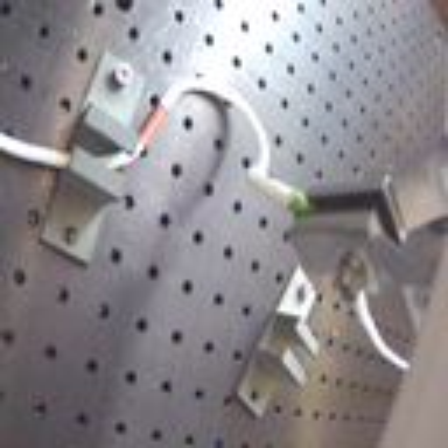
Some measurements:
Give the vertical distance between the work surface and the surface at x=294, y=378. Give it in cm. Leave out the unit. 2.7
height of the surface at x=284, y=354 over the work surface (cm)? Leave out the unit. 2.8
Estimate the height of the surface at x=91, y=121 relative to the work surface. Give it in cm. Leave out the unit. 2.6
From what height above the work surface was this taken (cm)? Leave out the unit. 20.4
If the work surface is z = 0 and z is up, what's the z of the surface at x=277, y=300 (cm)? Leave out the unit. 0.0
